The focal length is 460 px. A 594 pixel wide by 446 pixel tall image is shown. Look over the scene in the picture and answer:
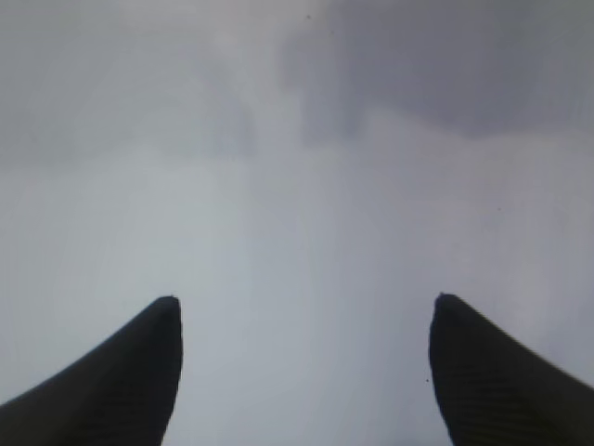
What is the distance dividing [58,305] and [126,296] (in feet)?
0.113

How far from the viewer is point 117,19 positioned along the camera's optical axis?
0.202 m

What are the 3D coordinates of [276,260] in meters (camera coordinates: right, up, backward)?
(-0.011, -0.027, -0.234)

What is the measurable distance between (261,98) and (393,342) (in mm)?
146

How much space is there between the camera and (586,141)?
225 mm

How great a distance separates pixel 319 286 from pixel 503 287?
0.097m

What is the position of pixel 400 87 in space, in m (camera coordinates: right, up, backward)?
(0.049, 0.056, -0.215)

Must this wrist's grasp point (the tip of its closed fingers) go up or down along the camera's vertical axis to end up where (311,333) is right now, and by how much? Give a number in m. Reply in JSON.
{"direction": "down", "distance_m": 0.035}

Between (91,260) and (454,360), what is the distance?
18.7cm

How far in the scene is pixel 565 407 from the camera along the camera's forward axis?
0.232ft

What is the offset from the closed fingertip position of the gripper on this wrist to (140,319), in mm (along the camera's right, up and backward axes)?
(-38, 7, 17)

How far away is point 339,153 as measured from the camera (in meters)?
0.222

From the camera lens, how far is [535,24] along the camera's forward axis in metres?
0.211

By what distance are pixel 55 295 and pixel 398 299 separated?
0.176 meters

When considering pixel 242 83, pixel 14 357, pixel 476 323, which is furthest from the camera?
pixel 14 357

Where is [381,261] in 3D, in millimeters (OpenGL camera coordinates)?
(44, -28, -237)

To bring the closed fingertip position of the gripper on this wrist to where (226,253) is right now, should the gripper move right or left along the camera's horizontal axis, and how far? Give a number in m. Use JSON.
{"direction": "left", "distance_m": 0.038}

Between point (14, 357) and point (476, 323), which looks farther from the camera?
point (14, 357)

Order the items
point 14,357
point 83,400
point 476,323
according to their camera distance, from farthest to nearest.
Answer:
point 14,357 → point 476,323 → point 83,400

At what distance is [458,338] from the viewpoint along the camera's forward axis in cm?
10.1

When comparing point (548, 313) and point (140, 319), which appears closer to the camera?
point (140, 319)

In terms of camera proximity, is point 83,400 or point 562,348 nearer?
point 83,400

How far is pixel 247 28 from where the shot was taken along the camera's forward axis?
0.675 feet

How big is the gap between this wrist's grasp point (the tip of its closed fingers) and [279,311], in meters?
0.123

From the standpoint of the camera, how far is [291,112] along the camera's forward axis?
216 mm

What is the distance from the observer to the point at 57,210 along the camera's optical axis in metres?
0.222

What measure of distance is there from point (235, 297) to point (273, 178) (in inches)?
2.60
